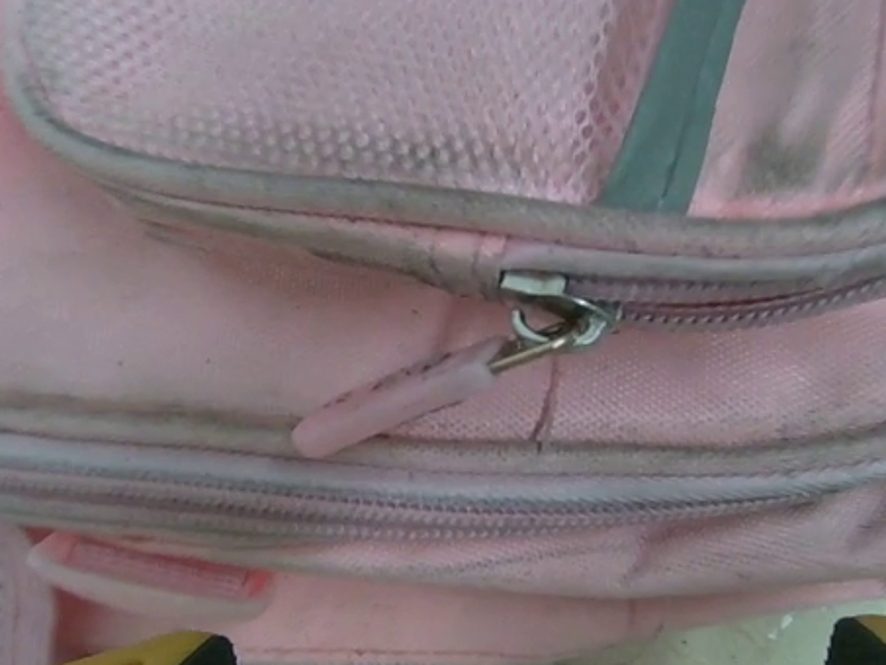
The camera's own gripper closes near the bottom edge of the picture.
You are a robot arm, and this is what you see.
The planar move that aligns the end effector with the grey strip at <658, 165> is 1.4 centimetres right and 5.7 centimetres up.
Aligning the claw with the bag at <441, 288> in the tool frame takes 1.0 centimetres left and 4.2 centimetres up.
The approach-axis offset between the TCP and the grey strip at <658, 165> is 1.2 centimetres.
